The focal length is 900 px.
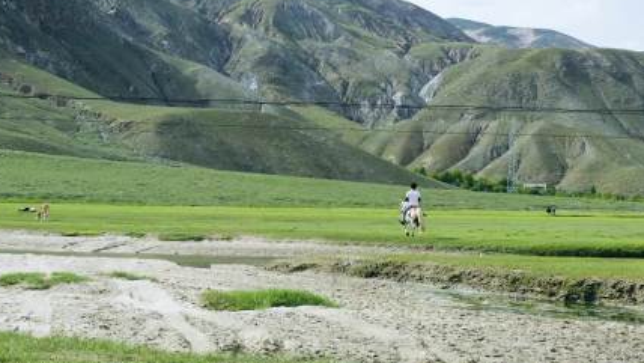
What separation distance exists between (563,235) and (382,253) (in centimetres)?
1820

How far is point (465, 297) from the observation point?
36158mm

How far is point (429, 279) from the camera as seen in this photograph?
4311cm

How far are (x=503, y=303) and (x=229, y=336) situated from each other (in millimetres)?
14969

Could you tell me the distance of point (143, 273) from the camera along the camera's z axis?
127 ft

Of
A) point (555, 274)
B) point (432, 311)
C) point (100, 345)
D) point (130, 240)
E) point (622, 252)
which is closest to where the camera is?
point (100, 345)

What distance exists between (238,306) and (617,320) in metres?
12.5

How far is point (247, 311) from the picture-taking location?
90.5 feet

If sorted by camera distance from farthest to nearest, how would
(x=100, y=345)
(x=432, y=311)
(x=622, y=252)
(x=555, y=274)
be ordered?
(x=622, y=252) → (x=555, y=274) → (x=432, y=311) → (x=100, y=345)

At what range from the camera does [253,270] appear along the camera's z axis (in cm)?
4571

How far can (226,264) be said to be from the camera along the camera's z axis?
49.3 meters

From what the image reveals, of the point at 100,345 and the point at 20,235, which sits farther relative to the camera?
the point at 20,235

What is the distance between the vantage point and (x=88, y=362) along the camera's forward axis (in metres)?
17.3

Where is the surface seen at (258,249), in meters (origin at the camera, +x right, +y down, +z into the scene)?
(-4.12, 4.36, 58.05)

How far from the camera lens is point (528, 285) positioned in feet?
129

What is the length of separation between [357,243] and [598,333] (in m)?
34.4

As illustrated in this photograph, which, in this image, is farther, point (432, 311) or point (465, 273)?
point (465, 273)

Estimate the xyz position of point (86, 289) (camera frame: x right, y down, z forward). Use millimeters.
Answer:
(-8316, 3828, 31706)

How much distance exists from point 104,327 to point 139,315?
2.16 m

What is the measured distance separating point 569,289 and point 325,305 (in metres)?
13.3

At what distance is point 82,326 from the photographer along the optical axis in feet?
77.7

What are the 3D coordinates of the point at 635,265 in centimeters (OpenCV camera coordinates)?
(1463, 394, 4255)

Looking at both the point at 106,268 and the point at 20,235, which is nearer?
the point at 106,268
